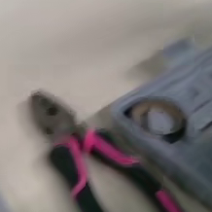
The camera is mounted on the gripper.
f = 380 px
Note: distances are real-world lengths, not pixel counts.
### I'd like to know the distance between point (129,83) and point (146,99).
~39 millimetres

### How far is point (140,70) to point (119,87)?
~35 millimetres

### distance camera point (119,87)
~326 millimetres

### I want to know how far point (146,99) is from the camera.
~298 millimetres

